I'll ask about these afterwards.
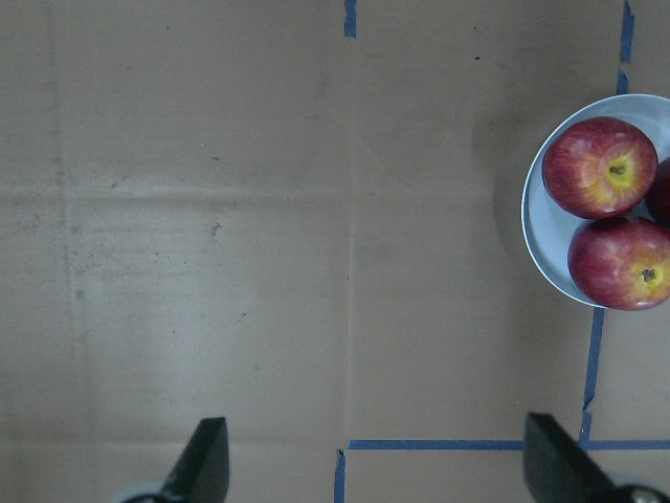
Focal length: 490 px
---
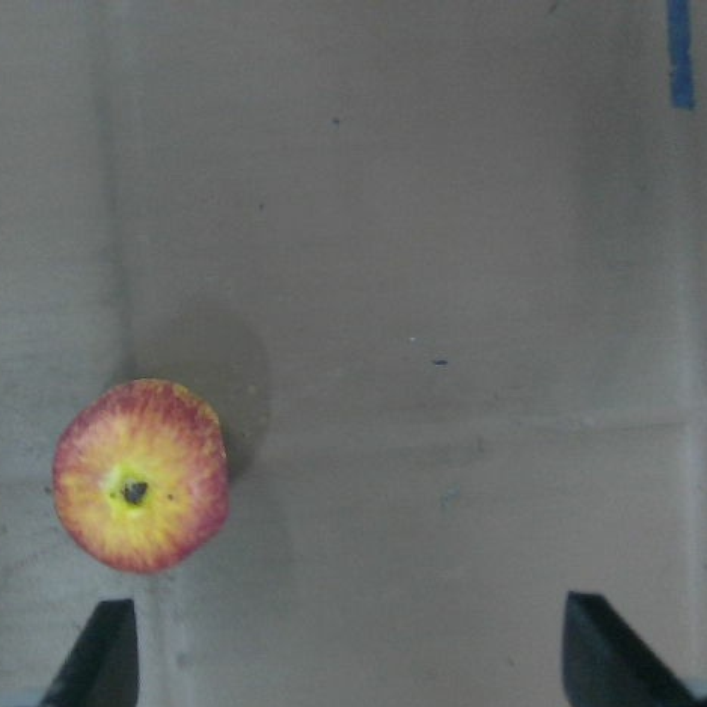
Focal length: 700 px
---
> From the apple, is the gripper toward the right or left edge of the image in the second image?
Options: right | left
right
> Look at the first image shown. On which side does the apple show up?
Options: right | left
right
